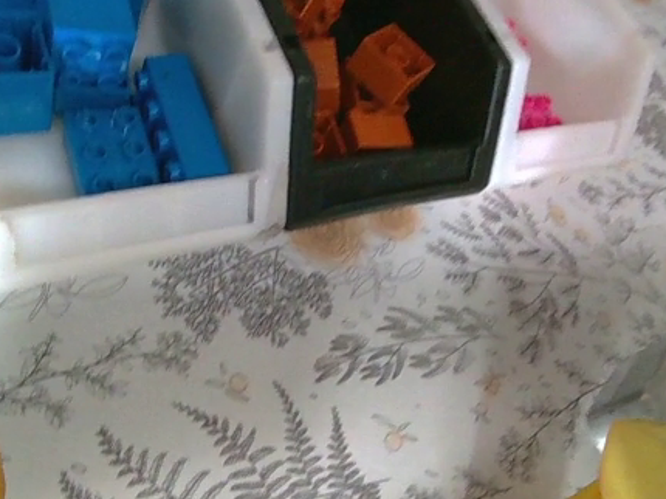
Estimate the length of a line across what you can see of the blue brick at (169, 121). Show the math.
True size ≈ 2.7 cm
Edge pixels: (148, 128), (208, 109)
Size in pixels = √((208 - 148)² + (128 - 109)²) = 63 px
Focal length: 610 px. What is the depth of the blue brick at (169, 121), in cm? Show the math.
Distance from the camera = focal length × true size / size in pixels = 610 × 2.7 / 63 = 26.1 cm
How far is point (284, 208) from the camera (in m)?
0.25
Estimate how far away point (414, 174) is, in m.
0.28
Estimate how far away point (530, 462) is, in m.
0.28
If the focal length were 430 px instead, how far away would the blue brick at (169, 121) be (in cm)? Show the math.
Distance from the camera = focal length × true size / size in pixels = 430 × 2.7 / 63 = 18.4 cm
